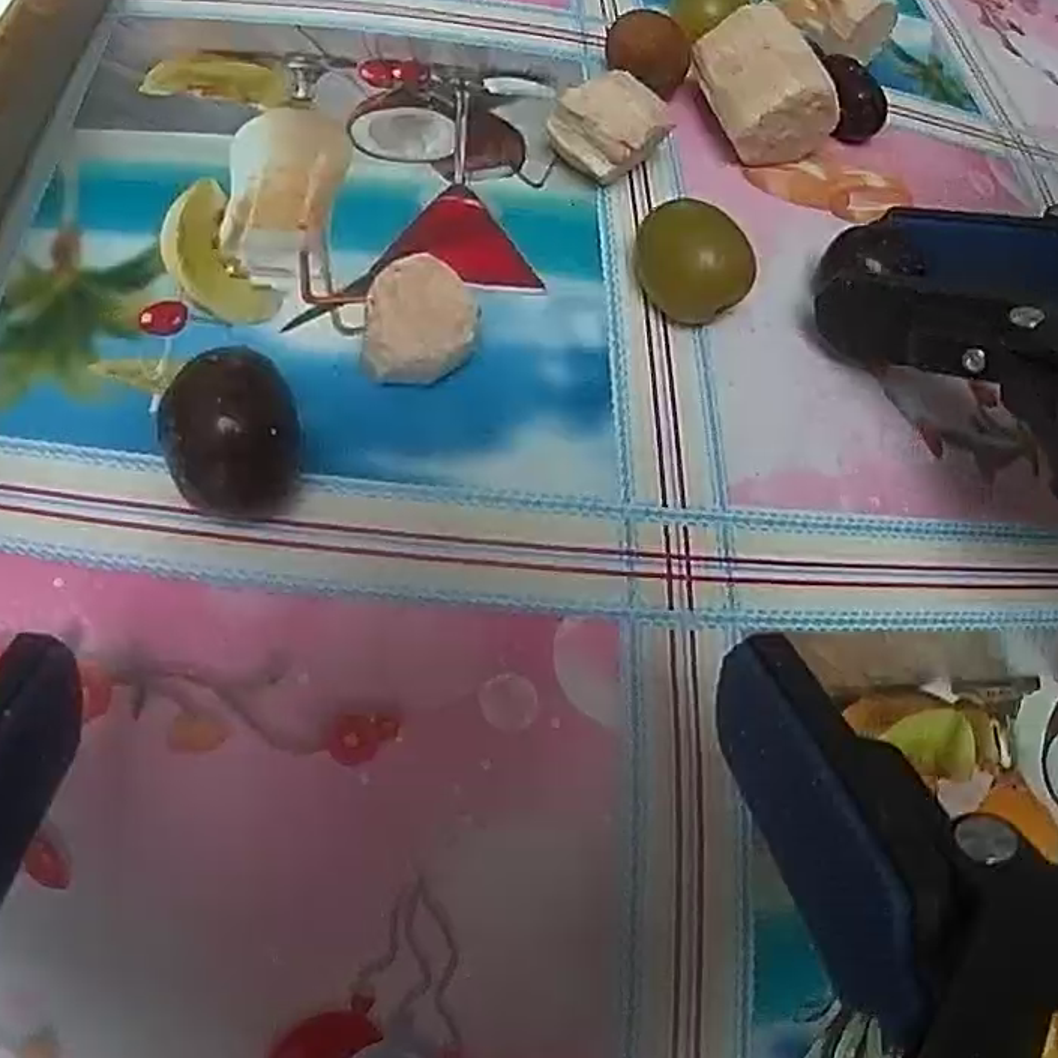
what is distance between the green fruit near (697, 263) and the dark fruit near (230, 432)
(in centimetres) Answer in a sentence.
The real-world distance between the green fruit near (697, 263) and the dark fruit near (230, 432) is approximately 9.6 cm.

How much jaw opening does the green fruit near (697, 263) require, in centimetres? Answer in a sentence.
A gripper closing on the green fruit near (697, 263) needs an opening of about 2.5 cm.

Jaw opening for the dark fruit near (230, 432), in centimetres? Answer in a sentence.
Width-wise, the dark fruit near (230, 432) comes in at 2.2 cm.

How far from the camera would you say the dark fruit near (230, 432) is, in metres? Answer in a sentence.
The range from the camera to the dark fruit near (230, 432) is 0.140 m.

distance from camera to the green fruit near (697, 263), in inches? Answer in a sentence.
From the lens, the green fruit near (697, 263) is about 6.8 in away.

